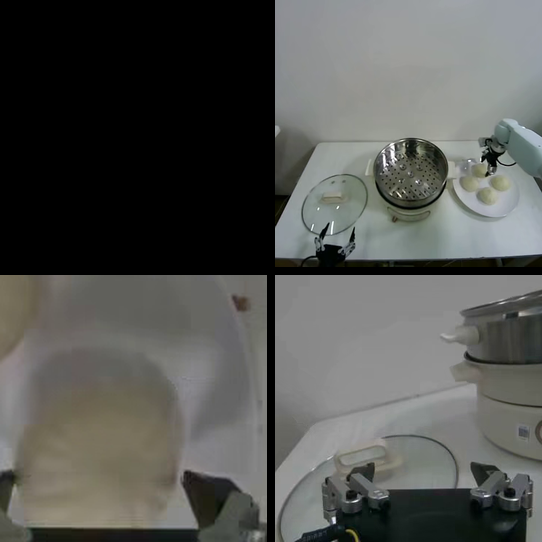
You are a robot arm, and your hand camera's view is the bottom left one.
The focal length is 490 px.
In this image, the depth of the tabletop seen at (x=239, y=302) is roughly 26.4 centimetres.
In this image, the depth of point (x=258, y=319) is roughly 26.8 centimetres.
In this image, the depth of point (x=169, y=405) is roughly 24.8 centimetres.
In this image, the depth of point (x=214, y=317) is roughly 24.9 centimetres.
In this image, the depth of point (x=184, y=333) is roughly 25.0 centimetres.
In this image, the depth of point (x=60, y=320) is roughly 23.9 centimetres.
